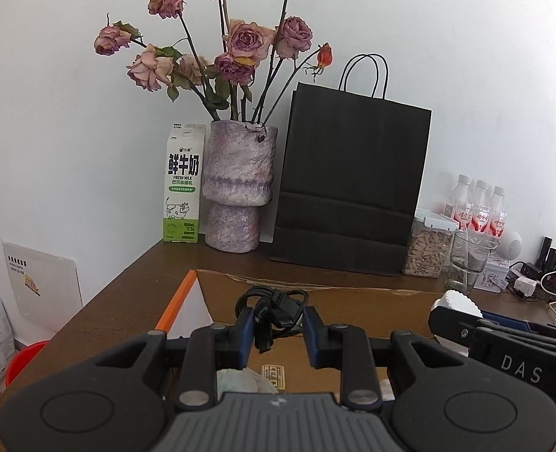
Query: Tell me the distance from the viewpoint to the fresh-milk carton located at (183, 184).
(A) 29.9 cm (B) 52.7 cm
Result: B
Query: Between the spot at pixel (82, 335) and the spot at pixel (105, 136), what's closest to the camera?
(A) the spot at pixel (82, 335) (B) the spot at pixel (105, 136)
Result: A
Query: What's the camera depth reading for the spot at pixel (404, 362)?
(A) 15.3 cm (B) 7.4 cm
Result: B
Query: What is the depth value of the mottled purple vase located at (237, 192)?
(A) 18.6 cm (B) 81.4 cm (C) 30.4 cm (D) 49.8 cm
Result: D
Query: Checking: how far is the spot at pixel (230, 240) from my camera right now?
(A) 35.3 cm (B) 81.8 cm (C) 53.7 cm (D) 23.2 cm
Result: C
Query: If I'm looking through this camera, how far away is the spot at pixel (200, 358)?
(A) 4.0 cm (B) 14.0 cm (C) 7.5 cm (D) 2.1 cm
Result: C
